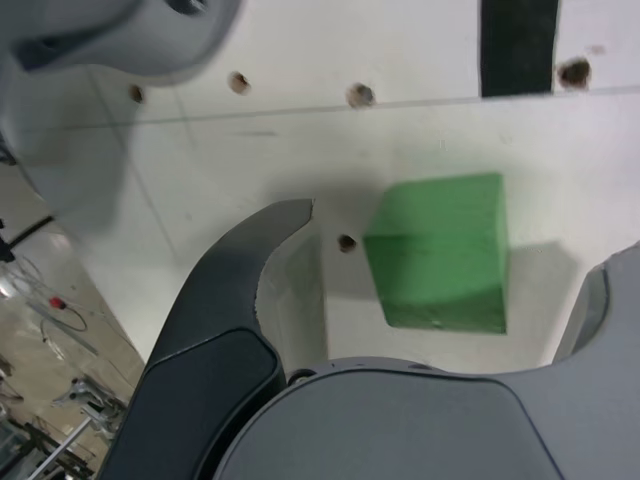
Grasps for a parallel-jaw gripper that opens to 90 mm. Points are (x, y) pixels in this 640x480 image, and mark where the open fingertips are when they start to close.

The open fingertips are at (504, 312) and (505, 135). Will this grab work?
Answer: Yes

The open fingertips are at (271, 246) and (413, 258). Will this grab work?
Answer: No

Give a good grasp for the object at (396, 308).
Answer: [[360, 227], [548, 236]]

